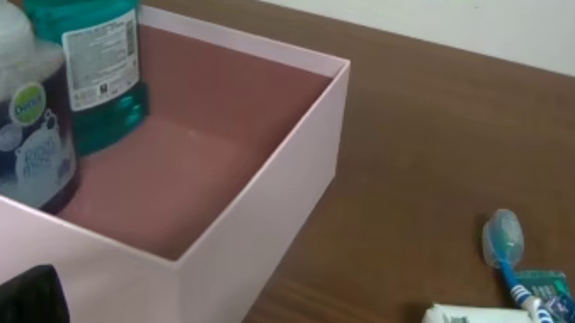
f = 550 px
Ignoring sideways offset, the blue toothbrush at [502, 237] is ahead of the fingertips along the approach axis by 19.2 cm.
In the photo, the blue toothbrush at [502, 237] is found to the right of the gripper.
